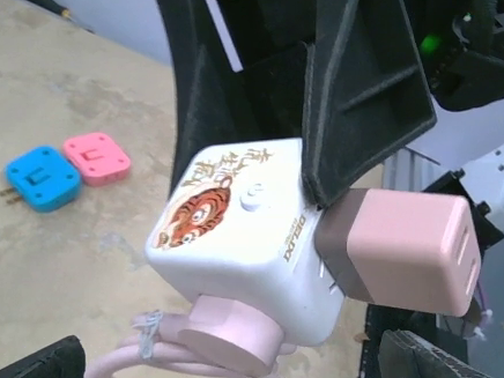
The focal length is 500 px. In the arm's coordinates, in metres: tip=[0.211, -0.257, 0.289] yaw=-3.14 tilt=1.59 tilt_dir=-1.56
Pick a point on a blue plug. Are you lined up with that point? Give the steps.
Blue plug: at (42, 173)
Where the gripper would land, going straight down: below the picture
Error right in the picture ~ -0.153 m
Error up in the picture ~ 0.316 m
Picture right, in the arm's axes = (cos(yaw), sin(yaw)) = (cos(-3.14), sin(-3.14)) = (-1.000, -0.002)
Picture up, in the arm's axes = (-sin(yaw), cos(yaw)) = (0.002, -1.000)
Move = error right * picture right + error up * picture up = -0.153 * (-1.000, -0.002) + 0.316 * (0.002, -1.000) = (0.154, -0.316) m
Goal = tip + move = (0.211, -0.257) + (0.154, -0.316) = (0.365, -0.573) m
Distance to move = sqrt(0.154**2 + (-0.316)**2) = 0.352 m
Lined up (within 0.02 m)? 0.352 >= 0.02, so no
